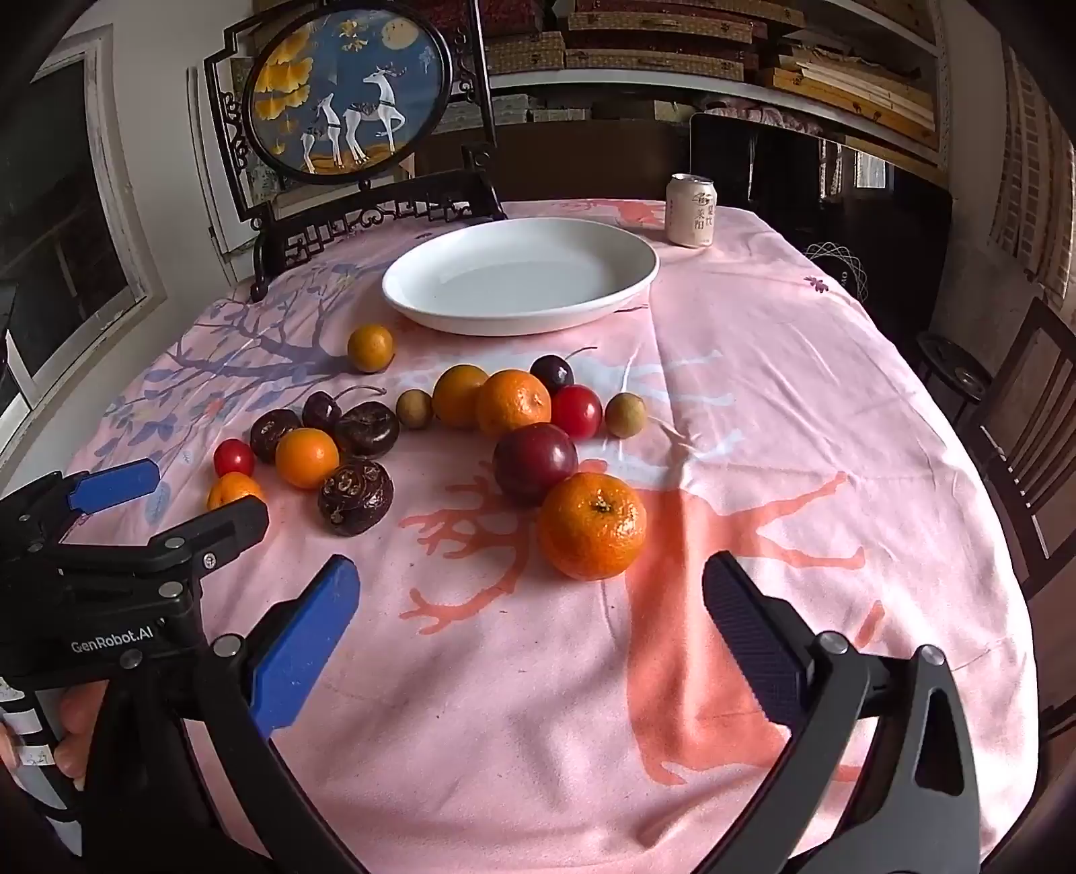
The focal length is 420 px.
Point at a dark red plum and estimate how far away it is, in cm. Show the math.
Pixel: (535, 462)
Opposite edges: (501, 489), (563, 431)
Size in pixels = sqrt((563 - 501)**2 + (489 - 431)**2) = 85 px
Actual size ~ 3.9 cm
Distance from the camera = focal length * actual size / size in pixels = 420 * 3.9 / 85 = 19.3 cm
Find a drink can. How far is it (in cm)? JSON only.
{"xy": [691, 210], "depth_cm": 41.6}
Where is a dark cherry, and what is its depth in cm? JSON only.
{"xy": [552, 374], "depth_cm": 23.6}
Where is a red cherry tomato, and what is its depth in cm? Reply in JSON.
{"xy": [577, 412], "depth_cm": 21.7}
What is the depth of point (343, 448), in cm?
22.0
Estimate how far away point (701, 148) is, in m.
0.851
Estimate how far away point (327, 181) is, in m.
0.457
